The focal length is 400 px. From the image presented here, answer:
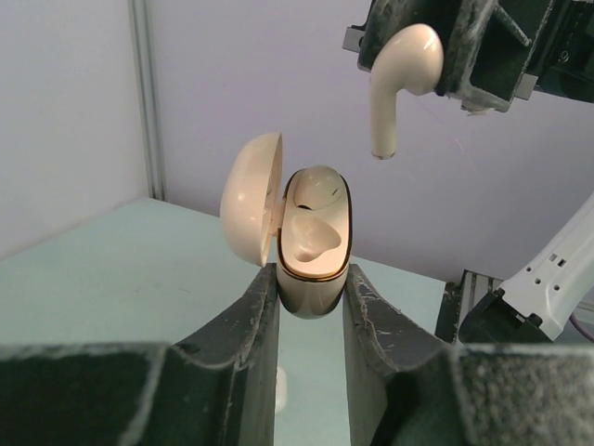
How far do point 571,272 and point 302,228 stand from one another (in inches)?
15.00

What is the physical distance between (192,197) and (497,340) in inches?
29.49

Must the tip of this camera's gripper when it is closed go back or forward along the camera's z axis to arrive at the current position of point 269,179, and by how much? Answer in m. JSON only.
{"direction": "back", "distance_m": 0.033}

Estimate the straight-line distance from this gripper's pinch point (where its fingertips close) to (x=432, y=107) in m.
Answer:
0.60

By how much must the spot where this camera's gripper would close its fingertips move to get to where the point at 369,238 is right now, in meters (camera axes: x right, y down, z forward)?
(0.142, 0.013, 0.657)

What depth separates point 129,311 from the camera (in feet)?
1.98

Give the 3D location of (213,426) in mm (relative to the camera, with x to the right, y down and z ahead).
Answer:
(-11, 27, 53)

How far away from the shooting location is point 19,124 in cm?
68.0

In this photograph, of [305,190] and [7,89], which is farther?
[7,89]

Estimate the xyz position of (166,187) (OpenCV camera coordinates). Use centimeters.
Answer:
(-31.4, -8.7, 98.9)

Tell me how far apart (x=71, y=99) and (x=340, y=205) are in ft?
2.58

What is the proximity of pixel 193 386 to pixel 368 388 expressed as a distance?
1.55 inches

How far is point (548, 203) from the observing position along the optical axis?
64.0 centimetres

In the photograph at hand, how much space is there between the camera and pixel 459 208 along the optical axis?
2.320 ft

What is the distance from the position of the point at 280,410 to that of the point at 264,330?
0.42m

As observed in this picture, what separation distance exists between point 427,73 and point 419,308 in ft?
2.01

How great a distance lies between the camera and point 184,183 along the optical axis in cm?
95.8

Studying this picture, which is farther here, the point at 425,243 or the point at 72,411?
the point at 425,243

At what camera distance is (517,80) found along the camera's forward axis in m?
0.14

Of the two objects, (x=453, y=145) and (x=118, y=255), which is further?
(x=118, y=255)

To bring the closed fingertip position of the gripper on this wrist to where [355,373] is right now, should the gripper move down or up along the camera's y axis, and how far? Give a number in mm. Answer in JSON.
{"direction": "down", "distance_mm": 18}

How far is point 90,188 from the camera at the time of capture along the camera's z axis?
835mm

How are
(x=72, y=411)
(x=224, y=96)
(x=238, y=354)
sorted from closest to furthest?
(x=72, y=411)
(x=238, y=354)
(x=224, y=96)

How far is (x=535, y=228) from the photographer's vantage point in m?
0.66

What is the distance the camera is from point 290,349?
1.800 ft

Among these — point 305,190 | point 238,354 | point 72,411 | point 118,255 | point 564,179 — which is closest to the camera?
point 72,411

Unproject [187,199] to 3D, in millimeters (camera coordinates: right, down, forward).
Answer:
(-261, -57, 974)
